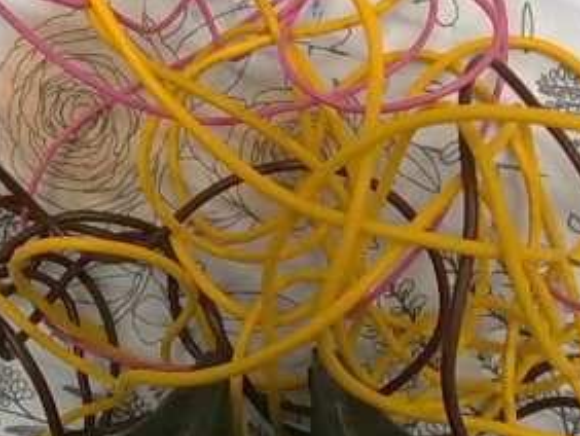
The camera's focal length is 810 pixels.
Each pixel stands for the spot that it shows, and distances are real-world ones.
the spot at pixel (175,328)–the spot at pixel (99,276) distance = 1.9 cm
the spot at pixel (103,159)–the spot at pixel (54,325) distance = 3.3 cm
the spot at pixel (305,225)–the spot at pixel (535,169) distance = 4.2 cm
